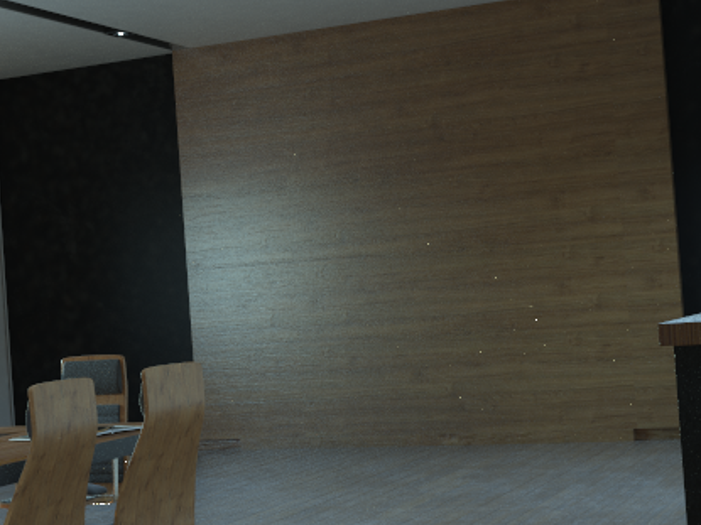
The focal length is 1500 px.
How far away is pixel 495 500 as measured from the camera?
30.9ft

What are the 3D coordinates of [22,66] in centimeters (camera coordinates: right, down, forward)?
(-310, -186, 1402)

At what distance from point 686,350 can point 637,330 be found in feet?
28.5

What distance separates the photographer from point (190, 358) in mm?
13890

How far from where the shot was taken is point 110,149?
14189mm

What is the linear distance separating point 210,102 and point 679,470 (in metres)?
5.65

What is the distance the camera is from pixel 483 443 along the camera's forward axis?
12.7 m

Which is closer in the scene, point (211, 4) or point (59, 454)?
point (59, 454)

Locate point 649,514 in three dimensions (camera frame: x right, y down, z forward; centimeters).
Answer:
(168, 142, 853)

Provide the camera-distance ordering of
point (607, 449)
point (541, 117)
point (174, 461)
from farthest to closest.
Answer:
point (541, 117)
point (607, 449)
point (174, 461)

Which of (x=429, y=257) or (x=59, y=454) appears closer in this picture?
(x=59, y=454)

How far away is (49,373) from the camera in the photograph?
14461 millimetres

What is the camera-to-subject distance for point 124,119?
556 inches

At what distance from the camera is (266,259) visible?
44.2 feet

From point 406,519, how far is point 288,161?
520cm

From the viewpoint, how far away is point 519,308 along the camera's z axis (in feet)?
41.4

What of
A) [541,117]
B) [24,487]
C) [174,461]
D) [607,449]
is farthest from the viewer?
[541,117]

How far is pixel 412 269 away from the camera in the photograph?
13.0 metres

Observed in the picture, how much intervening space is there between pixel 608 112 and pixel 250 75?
3260 mm

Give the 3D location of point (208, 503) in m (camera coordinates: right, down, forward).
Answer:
(-0.96, 1.64, 10.08)

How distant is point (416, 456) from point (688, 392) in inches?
336

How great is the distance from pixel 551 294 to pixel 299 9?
124 inches

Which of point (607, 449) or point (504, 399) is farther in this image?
point (504, 399)
